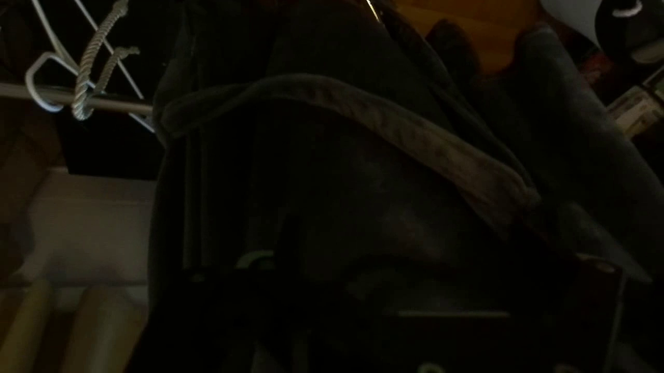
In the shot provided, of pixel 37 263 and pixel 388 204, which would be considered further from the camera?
pixel 37 263

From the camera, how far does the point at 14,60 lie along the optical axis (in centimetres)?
90.3

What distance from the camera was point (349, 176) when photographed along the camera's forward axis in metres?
0.394

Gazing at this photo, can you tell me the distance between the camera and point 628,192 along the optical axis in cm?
30.6

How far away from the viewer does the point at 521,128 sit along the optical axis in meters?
0.407

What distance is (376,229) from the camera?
0.362m

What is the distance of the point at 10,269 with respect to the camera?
111.9 centimetres

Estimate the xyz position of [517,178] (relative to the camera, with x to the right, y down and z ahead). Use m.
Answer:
(0.166, -0.009, 0.345)

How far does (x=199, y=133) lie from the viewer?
445mm

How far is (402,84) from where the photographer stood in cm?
45.1

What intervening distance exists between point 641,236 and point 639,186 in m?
0.041

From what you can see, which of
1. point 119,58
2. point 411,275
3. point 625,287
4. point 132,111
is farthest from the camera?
point 119,58

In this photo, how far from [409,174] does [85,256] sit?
48.64 inches

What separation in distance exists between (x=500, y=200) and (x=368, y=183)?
124 mm

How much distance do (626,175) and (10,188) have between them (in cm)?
137.7

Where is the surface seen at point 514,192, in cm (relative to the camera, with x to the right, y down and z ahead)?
(16.1, 0.4, 34.2)

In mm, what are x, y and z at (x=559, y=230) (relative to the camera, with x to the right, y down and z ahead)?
(179, 33, 303)

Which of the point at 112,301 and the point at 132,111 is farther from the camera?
the point at 112,301

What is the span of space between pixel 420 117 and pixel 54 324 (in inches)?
44.29

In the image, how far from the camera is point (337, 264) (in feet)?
1.166

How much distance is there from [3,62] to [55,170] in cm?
63.4

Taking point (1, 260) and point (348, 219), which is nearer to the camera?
point (348, 219)

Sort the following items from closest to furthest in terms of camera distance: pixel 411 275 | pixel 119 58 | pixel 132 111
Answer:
pixel 411 275 → pixel 132 111 → pixel 119 58
